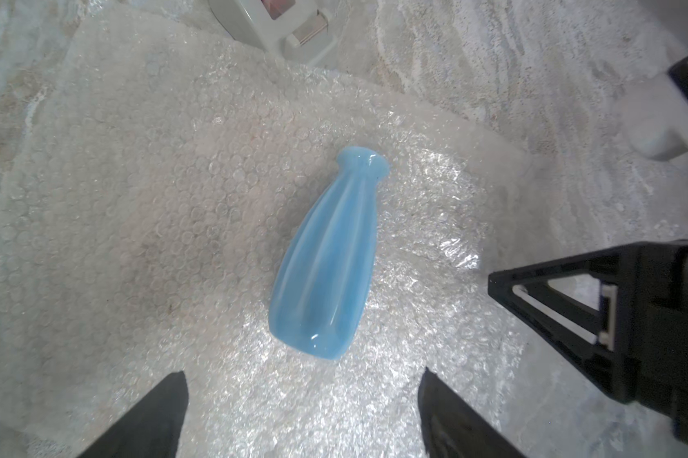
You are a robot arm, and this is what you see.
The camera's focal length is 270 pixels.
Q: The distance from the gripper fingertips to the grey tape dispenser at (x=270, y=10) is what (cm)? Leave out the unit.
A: 21.3
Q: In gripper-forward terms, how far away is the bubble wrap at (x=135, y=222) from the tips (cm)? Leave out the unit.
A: 12.1
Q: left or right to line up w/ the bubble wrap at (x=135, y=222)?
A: left
